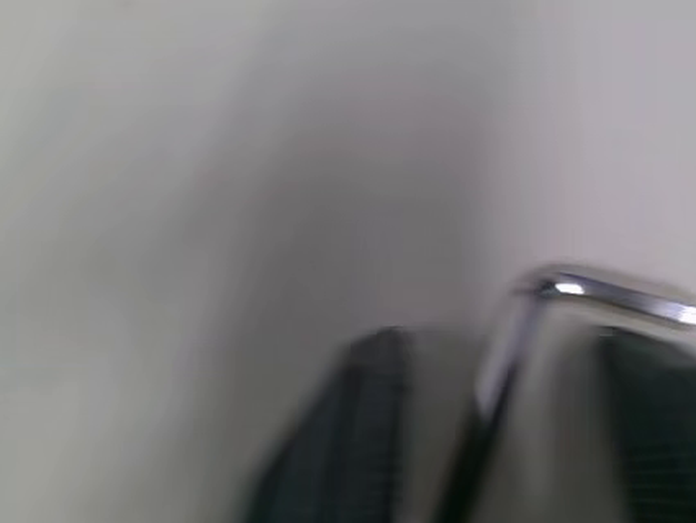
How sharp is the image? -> The image is quite blurry, with soft edges on most of what is in view.
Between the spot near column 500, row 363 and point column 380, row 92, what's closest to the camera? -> the spot near column 500, row 363
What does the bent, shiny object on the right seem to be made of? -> Shiny metal
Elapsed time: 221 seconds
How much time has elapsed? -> The elapsed time is 221 seconds.
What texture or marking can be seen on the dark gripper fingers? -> Faint ridges or lines
